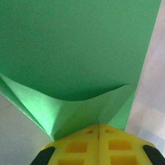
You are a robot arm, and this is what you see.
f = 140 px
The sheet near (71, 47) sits 5.9 centimeters from the gripper's fingertips.
